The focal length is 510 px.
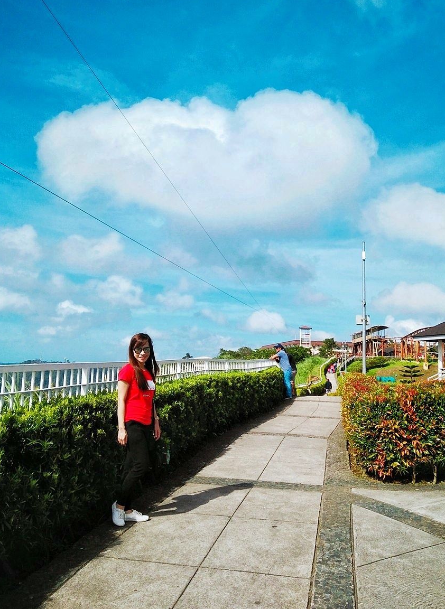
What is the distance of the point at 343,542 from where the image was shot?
14.5 feet

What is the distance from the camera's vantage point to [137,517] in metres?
4.87

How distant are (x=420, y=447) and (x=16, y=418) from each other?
497 centimetres

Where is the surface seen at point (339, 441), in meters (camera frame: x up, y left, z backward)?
(-2.60, -2.22, -9.68)

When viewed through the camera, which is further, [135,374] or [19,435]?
[135,374]

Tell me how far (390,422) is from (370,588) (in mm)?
3263

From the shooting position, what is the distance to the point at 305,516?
5.13 metres

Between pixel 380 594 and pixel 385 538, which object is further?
pixel 385 538

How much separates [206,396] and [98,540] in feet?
14.2

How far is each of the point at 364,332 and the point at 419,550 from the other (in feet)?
85.2

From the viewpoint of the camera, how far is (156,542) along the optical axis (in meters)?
4.40

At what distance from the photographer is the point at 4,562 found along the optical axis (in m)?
3.67

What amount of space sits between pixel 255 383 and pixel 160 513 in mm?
7806

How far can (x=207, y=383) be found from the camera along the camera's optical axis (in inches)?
359

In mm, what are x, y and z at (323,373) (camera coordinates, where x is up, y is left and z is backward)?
(-5582, -8097, -40852)

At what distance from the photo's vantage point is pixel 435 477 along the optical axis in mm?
6695

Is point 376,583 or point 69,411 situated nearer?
point 376,583

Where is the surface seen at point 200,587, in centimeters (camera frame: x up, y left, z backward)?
(-196, 15, -357)

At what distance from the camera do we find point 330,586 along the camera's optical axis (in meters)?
3.62

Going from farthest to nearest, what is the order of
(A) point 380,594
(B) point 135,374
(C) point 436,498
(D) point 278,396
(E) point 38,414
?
(D) point 278,396, (C) point 436,498, (B) point 135,374, (E) point 38,414, (A) point 380,594

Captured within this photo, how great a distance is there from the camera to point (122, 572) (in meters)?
3.80

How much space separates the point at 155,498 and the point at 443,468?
12.8 feet

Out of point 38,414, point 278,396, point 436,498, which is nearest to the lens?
point 38,414
